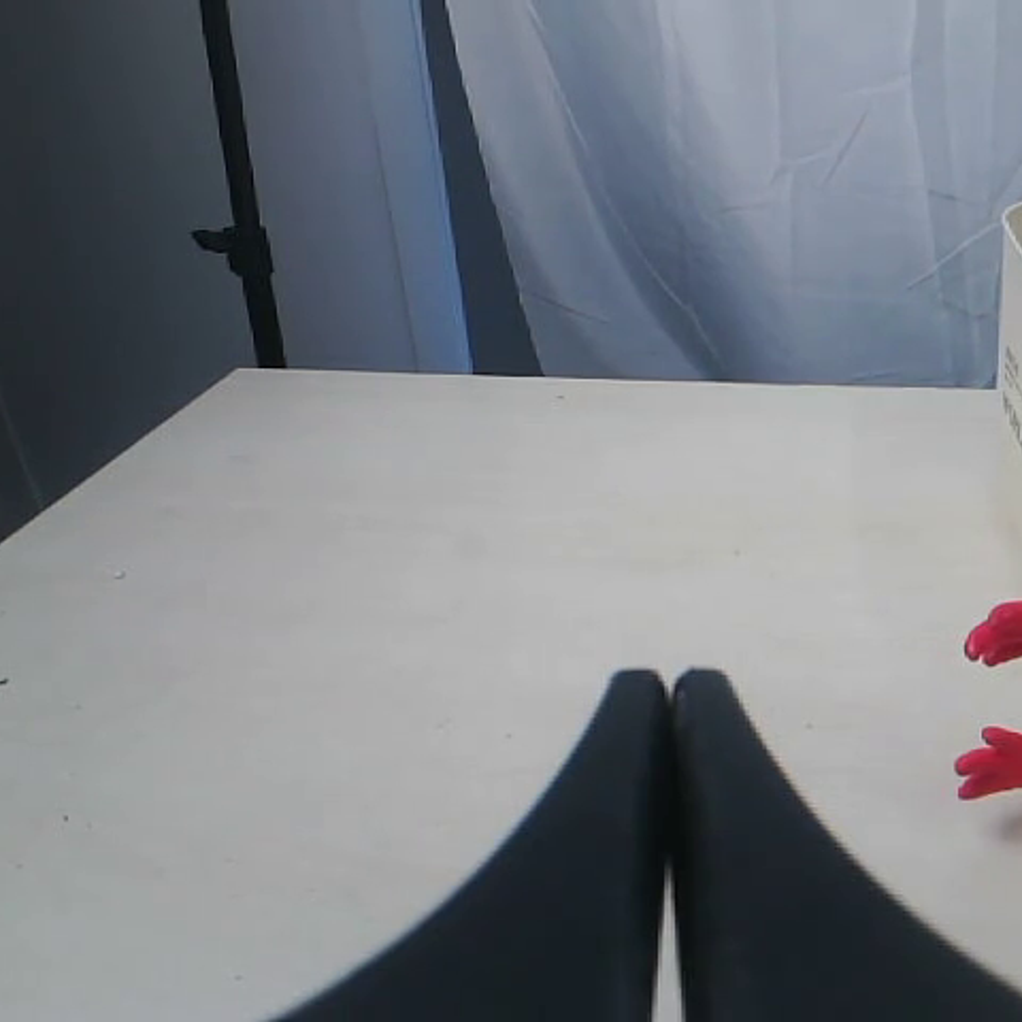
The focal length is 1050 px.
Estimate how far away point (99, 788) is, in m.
0.390
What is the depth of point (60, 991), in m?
0.316
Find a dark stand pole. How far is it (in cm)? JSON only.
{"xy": [245, 243], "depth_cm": 80.6}
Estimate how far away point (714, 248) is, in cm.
86.1
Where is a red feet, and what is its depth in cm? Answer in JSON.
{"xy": [1016, 761], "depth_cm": 34.5}
